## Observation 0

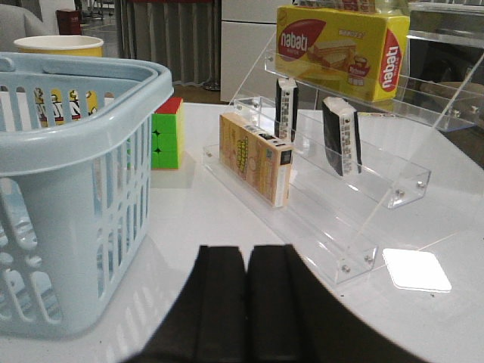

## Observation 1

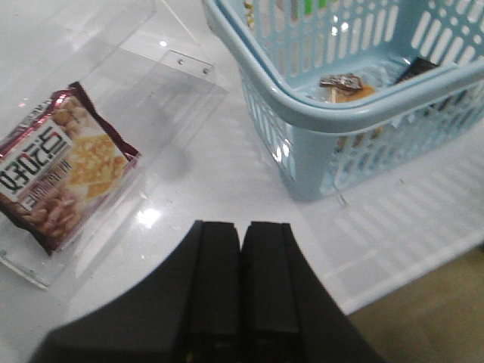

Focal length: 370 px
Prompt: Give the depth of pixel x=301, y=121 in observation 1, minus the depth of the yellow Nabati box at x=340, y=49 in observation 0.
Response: -174mm

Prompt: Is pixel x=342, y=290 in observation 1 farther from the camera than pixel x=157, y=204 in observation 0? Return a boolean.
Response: false

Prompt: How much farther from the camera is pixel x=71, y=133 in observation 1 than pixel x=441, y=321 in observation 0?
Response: 50mm

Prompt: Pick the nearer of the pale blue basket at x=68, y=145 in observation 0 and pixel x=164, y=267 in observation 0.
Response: the pale blue basket at x=68, y=145 in observation 0

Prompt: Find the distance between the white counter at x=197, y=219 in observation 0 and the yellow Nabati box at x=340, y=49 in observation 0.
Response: roughly 269mm

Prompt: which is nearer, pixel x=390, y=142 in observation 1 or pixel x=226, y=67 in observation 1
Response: pixel x=390, y=142 in observation 1

